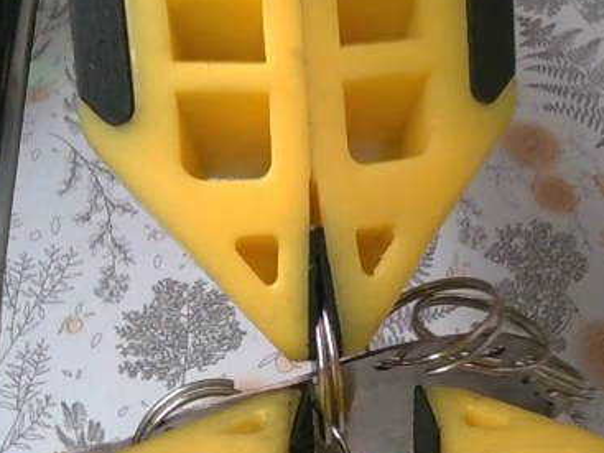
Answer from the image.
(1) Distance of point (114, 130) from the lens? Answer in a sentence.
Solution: Its depth is about 7.5 centimetres.
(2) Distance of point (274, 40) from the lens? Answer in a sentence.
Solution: Its depth is about 7.3 centimetres.
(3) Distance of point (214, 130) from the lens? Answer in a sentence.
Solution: Its depth is about 8.2 centimetres.
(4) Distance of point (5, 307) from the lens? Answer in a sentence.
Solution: Its depth is about 34.5 centimetres.
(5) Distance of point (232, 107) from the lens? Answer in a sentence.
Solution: Its depth is about 7.7 centimetres.
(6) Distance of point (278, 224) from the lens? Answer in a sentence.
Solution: Its depth is about 7.7 centimetres.
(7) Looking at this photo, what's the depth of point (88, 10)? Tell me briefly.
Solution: About 7.3 centimetres from the camera.
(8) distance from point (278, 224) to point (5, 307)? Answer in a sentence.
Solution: It comes to 31.0 centimetres.
